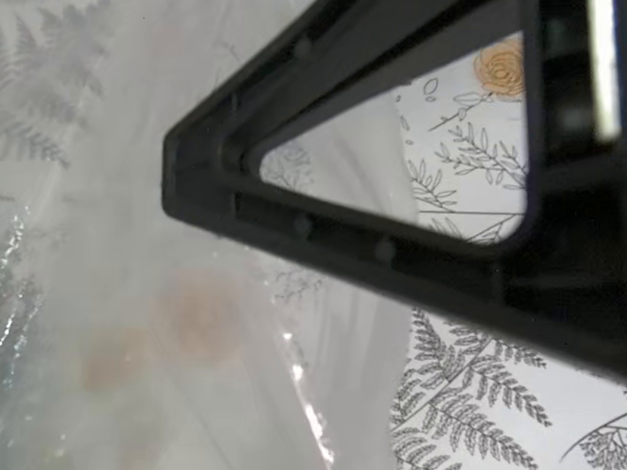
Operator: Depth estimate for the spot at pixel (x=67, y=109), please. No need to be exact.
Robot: 29 cm
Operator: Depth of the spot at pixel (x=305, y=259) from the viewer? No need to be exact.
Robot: 10 cm
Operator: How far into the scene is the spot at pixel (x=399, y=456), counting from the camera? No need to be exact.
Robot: 25 cm
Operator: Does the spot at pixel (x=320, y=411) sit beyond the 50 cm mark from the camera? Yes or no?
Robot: no
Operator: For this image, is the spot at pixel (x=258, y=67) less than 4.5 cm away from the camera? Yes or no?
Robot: no
